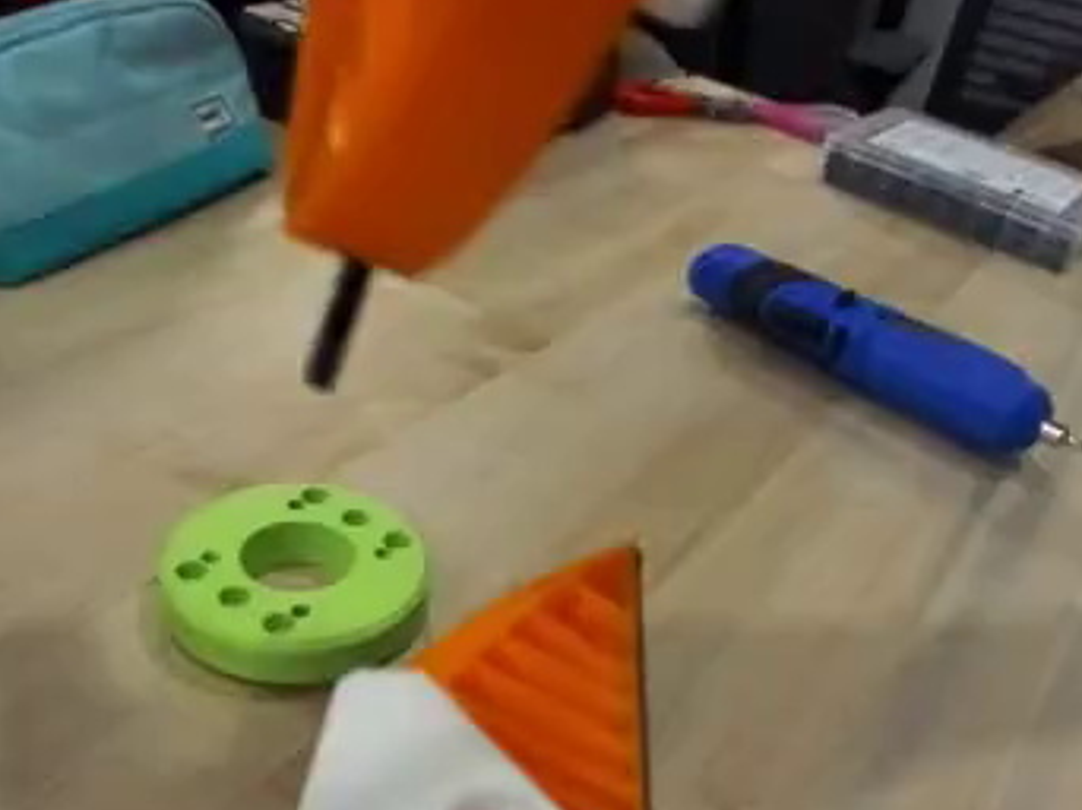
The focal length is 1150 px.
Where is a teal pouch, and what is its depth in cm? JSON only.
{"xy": [64, 124], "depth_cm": 54.4}
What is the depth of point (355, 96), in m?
0.13
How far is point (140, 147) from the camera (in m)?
0.58
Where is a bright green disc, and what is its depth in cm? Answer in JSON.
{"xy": [295, 561], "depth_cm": 41.2}
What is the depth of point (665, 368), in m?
0.58
